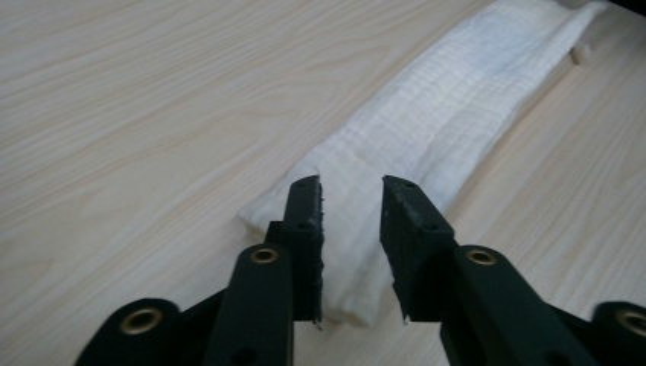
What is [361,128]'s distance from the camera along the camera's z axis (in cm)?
19.6

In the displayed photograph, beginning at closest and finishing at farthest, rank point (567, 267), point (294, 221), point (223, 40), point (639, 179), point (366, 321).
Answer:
point (294, 221), point (366, 321), point (567, 267), point (639, 179), point (223, 40)

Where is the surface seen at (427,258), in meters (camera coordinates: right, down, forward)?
(0.024, 0.017, 0.076)

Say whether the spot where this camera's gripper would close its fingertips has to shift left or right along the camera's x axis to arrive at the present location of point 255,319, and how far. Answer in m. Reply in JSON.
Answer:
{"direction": "left", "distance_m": 0.021}

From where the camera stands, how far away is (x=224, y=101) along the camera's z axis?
0.208 meters

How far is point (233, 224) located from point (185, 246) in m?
0.025

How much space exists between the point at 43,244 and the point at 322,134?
15.0 cm

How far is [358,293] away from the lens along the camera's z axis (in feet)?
0.479

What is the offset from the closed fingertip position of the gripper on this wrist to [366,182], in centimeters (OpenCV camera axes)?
(1.4, -0.8, 6.4)

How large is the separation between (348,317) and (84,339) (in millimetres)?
110

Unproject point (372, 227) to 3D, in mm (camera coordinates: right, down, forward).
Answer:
(24, 22, 163)

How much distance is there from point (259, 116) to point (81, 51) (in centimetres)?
13.9

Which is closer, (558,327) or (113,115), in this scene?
(558,327)

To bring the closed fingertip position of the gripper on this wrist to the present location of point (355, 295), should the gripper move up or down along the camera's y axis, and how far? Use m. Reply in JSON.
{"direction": "down", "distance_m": 0.042}

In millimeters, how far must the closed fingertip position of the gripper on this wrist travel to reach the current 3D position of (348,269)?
45

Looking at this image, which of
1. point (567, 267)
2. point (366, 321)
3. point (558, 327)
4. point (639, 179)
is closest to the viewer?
point (558, 327)

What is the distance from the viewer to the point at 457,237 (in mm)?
168

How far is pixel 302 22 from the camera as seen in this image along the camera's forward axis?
25.8 centimetres

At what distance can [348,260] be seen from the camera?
150mm

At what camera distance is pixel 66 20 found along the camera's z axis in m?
0.242

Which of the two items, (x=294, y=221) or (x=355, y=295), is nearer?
(x=294, y=221)

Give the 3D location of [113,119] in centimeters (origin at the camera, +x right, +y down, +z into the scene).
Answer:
(-12.5, -3.8, 19.6)

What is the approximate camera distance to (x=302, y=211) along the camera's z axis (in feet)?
0.282

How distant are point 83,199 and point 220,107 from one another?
8.9cm

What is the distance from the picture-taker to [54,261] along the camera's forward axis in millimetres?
151

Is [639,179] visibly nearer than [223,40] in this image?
Yes

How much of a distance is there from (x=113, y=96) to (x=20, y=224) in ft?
0.293
